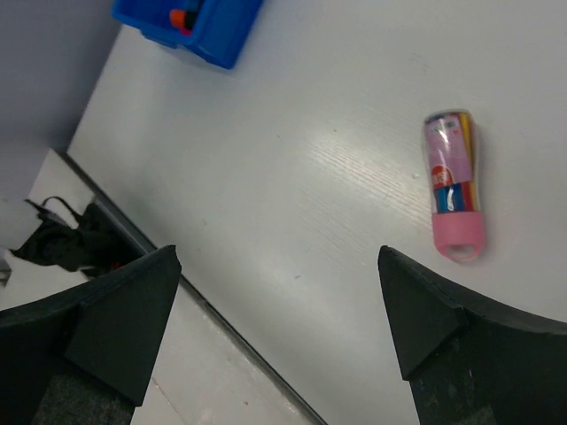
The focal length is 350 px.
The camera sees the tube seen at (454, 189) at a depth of 30 cm.
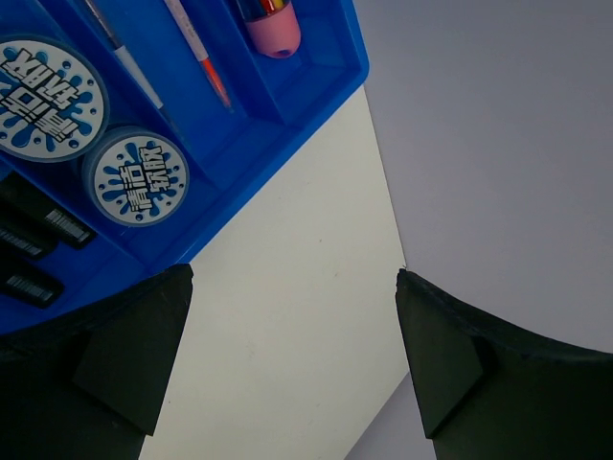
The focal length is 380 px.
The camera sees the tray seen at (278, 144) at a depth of 31 cm.
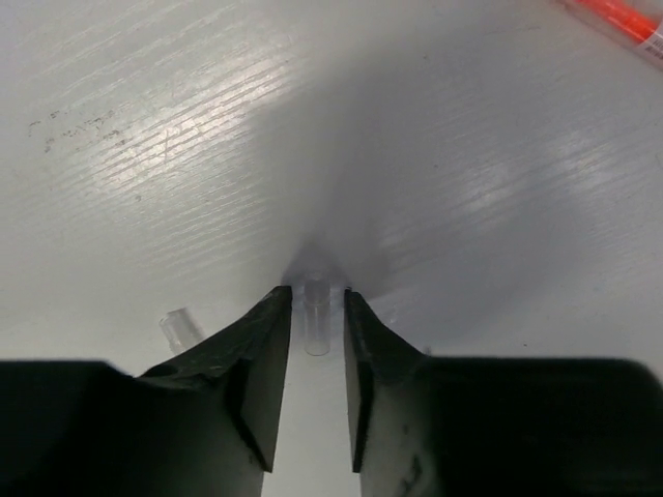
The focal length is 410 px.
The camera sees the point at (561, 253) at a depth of 14 cm.
